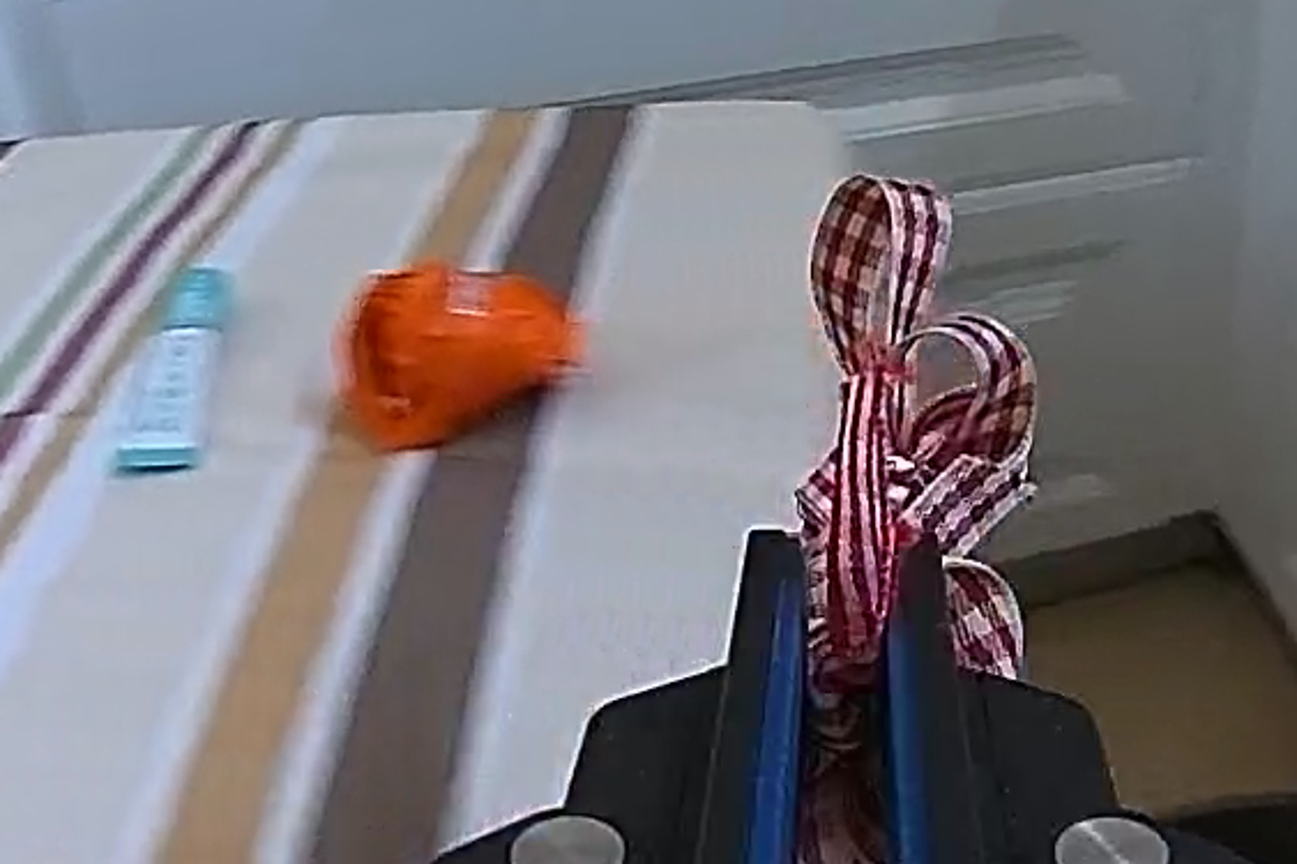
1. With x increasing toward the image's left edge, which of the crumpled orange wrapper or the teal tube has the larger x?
the teal tube
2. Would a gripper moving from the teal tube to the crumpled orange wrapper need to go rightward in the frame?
yes
